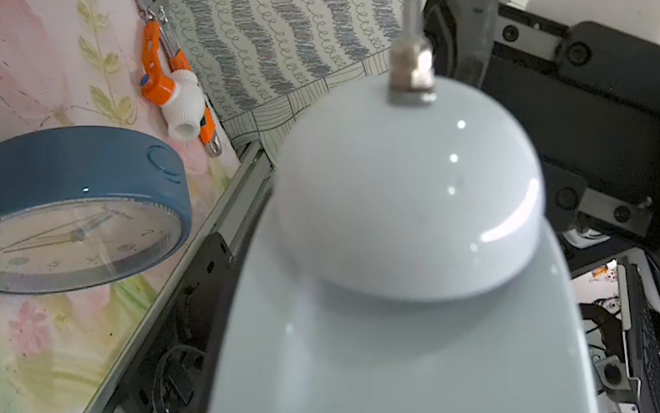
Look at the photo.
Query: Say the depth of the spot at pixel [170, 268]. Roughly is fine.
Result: 21 inches
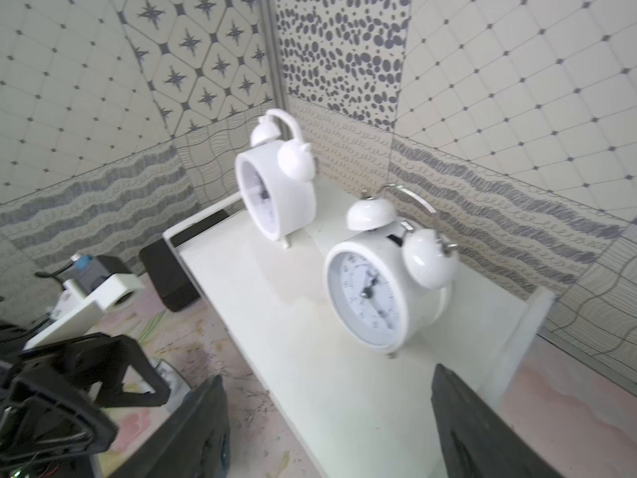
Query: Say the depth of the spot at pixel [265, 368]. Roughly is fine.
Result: 8 inches
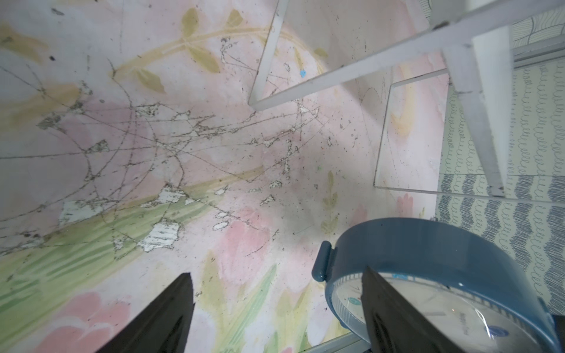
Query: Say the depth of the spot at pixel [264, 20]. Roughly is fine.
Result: 8 inches
